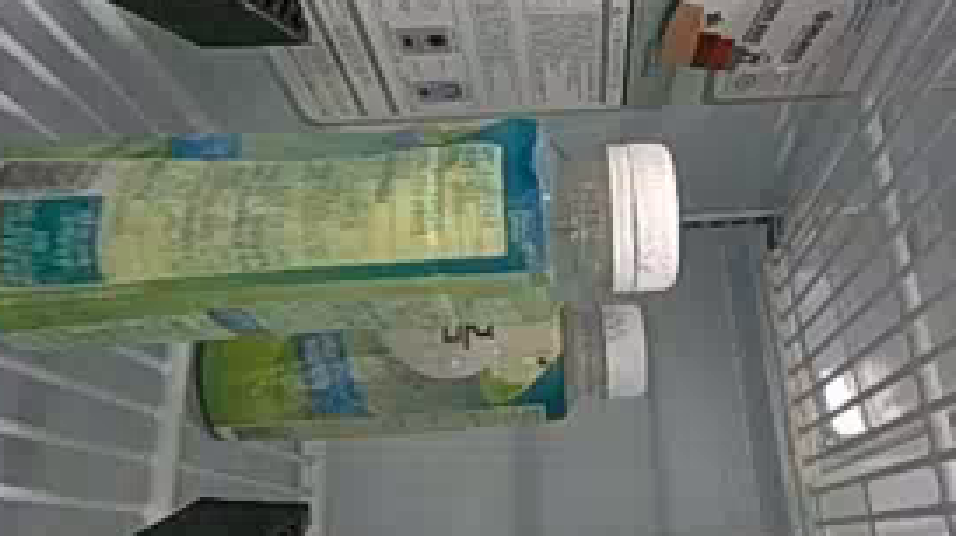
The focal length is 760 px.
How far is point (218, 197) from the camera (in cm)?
18.4
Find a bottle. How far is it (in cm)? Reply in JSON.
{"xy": [323, 387], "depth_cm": 29.3}
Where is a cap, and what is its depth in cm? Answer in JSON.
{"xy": [642, 166], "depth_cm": 19.6}
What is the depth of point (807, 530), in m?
0.417
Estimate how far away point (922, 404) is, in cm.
27.7
